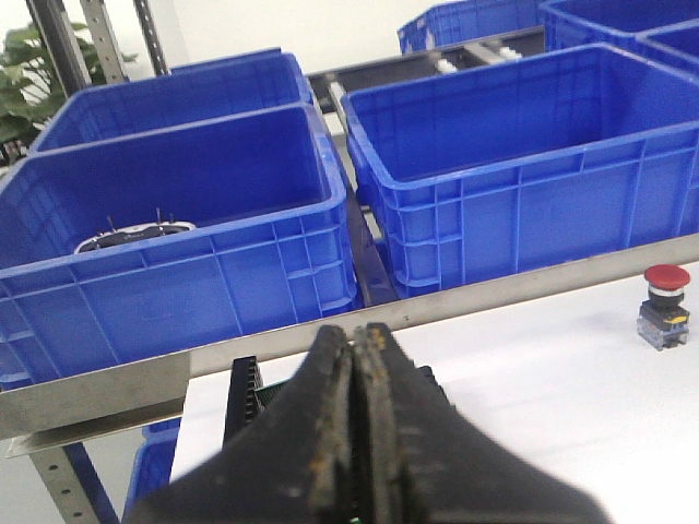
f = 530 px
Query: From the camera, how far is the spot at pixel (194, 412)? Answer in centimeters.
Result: Looks like 56.1 centimeters.
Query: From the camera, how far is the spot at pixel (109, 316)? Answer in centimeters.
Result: Looks like 56.9 centimeters.
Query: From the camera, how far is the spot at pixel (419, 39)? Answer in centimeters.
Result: Looks like 200.7 centimeters.
